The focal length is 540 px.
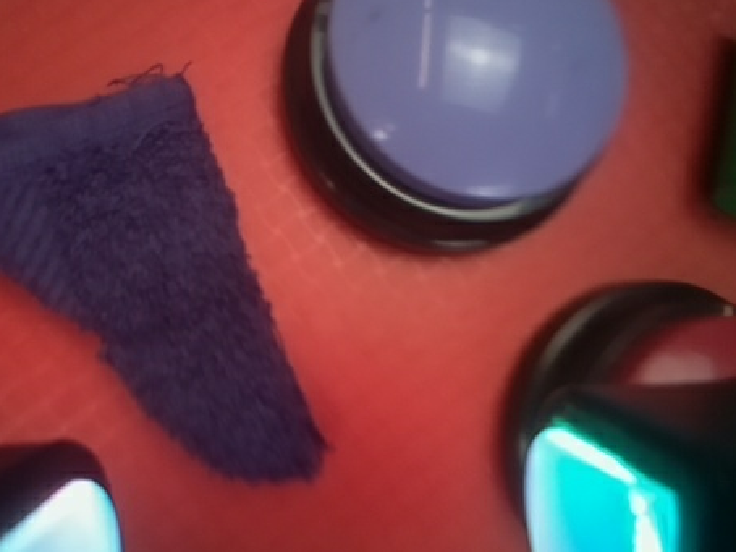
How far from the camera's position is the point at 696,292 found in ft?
0.490

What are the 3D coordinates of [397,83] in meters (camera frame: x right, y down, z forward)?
(0.006, -0.041, 0.113)

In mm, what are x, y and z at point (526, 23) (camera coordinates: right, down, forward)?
(35, -55, 119)

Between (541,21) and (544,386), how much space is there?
0.087 m

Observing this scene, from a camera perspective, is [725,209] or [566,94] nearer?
[566,94]

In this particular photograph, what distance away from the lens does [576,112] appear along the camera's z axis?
0.399 feet

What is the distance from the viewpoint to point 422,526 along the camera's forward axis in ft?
0.465

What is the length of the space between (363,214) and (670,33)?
0.123m

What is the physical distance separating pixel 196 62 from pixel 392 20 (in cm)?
5.6

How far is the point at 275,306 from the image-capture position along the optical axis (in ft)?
0.448

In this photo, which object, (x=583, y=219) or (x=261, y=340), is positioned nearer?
(x=261, y=340)

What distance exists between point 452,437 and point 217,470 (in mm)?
63

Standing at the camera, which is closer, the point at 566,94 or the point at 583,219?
the point at 566,94

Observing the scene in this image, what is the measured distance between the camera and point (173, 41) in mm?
136

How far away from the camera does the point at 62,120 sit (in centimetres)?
11.3

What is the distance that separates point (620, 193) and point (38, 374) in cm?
16.7

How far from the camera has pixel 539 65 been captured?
11.9 cm

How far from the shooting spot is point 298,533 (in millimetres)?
134

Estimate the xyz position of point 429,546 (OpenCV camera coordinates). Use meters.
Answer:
(0.017, 0.072, 0.142)

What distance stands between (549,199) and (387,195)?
38 mm

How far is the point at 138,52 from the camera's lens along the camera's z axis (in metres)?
0.134
